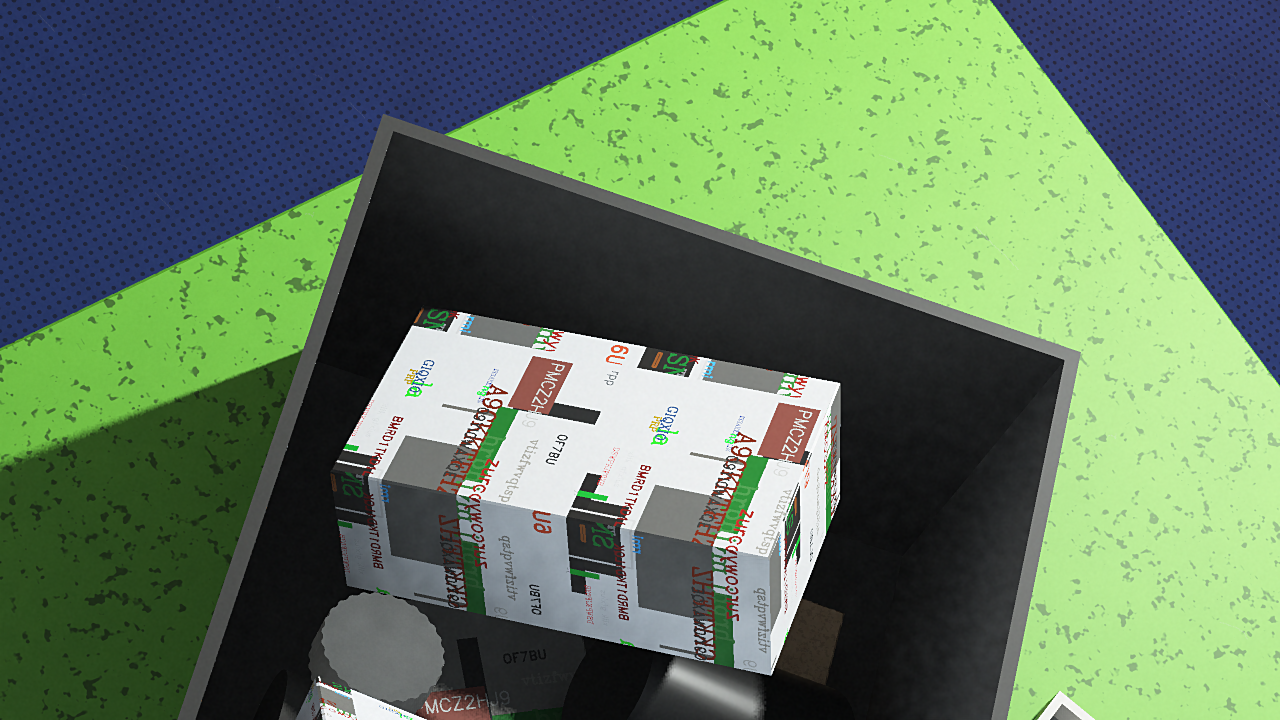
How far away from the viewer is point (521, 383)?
1252 millimetres

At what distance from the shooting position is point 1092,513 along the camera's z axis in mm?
1511

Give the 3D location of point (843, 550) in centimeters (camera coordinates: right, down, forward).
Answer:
(9.5, 8.9, 146.8)

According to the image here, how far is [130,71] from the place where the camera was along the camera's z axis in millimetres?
2437

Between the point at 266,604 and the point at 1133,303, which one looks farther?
the point at 1133,303

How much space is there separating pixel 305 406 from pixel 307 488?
0.133ft

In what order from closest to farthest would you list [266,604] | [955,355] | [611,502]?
[611,502]
[955,355]
[266,604]

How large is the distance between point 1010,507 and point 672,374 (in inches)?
6.09

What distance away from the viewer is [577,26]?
2.550 meters

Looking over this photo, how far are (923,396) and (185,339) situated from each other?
0.344m

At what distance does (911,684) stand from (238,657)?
294mm

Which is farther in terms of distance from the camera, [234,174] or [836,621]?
[234,174]

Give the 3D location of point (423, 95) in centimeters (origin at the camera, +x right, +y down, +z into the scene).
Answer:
(-17.1, -20.9, 248.9)

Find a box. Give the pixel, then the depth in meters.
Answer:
(591,487), 1.207 meters

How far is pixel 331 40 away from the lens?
2.491m

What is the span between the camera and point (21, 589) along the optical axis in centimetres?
137.0

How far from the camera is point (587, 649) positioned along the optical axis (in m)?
1.417

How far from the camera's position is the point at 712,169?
5.066ft
